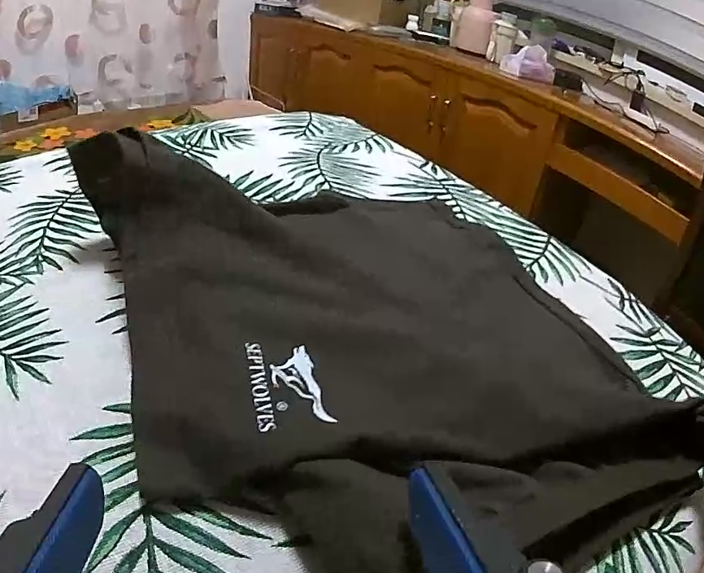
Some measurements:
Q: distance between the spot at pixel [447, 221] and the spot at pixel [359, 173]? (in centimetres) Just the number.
9.1

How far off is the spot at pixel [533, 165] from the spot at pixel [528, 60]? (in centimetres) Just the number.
34.3

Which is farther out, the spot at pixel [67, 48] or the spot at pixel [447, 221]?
spot at pixel [67, 48]

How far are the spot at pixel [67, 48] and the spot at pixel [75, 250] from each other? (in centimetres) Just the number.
184.6

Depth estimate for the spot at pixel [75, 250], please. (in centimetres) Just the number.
24.6

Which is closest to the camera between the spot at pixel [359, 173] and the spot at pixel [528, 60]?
spot at pixel [359, 173]

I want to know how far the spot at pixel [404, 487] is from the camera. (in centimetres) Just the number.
15.1

